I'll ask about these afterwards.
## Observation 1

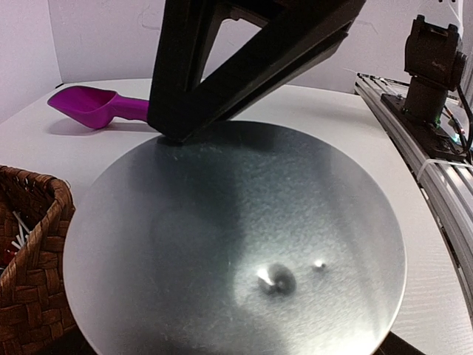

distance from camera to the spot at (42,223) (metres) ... 0.078
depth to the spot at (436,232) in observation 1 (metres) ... 0.167
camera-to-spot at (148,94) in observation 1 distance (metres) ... 0.411
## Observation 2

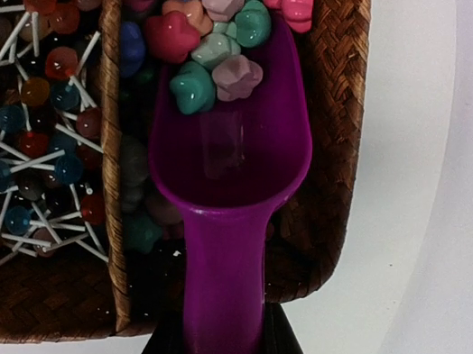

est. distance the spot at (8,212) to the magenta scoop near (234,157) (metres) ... 0.110
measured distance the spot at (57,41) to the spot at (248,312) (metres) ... 0.132
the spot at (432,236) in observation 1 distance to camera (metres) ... 0.164
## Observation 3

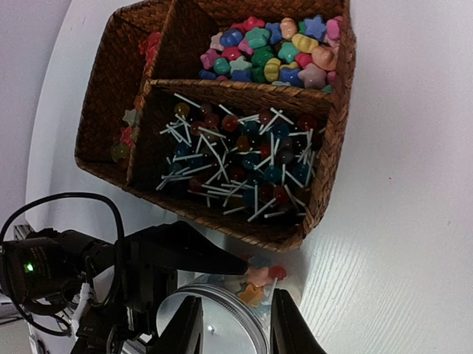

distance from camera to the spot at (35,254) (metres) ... 0.163
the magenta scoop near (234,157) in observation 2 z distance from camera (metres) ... 0.122
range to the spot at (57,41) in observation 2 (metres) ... 0.113
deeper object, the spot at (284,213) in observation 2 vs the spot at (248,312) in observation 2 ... spot at (284,213) in observation 2
